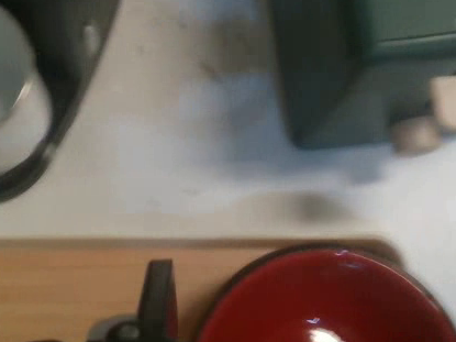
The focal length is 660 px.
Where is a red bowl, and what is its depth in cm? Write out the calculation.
Location: (334, 319)
Edge pixels: (201, 320), (441, 308)
Size in pixels = sqrt((441 - 201)^2 + (320 - 308)^2) = 240 px
True size ≈ 13.4 cm
Distance from the camera = focal length * true size / size in pixels = 660 * 13.4 / 240 = 36.9 cm
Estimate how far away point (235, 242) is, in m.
0.426
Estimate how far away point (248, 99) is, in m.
0.455
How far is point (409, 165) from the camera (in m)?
0.449
